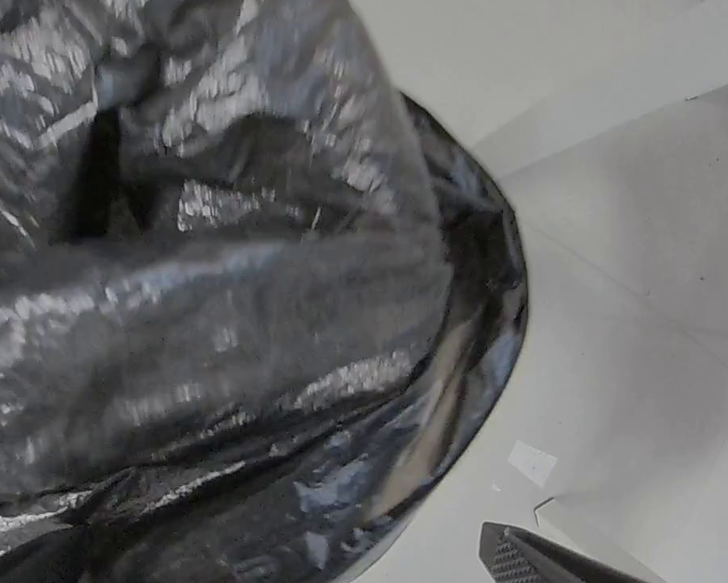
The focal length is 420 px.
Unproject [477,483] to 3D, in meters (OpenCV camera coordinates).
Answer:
(0.111, 0.175, 0.366)

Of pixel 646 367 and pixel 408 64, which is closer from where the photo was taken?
pixel 408 64

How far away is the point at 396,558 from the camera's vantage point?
350mm

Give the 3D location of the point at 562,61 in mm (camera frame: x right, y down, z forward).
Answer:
(204, -227, 382)

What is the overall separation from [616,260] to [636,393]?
14.3 cm

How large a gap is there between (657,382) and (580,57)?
1.136 ft

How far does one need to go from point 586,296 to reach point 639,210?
0.12m

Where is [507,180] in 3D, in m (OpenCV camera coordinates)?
(0.129, -0.098, 0.366)

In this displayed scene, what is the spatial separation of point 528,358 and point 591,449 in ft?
0.45

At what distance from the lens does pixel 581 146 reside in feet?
1.27

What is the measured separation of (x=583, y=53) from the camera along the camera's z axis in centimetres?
38.9

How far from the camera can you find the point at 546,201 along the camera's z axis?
0.37 meters

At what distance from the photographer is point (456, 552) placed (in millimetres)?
366

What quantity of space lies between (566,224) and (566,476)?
0.25 metres

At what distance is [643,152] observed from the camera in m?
0.41

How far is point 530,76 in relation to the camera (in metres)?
0.37

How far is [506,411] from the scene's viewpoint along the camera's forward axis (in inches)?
14.55

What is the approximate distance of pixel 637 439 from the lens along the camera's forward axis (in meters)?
0.42

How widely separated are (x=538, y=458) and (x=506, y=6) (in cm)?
43.5
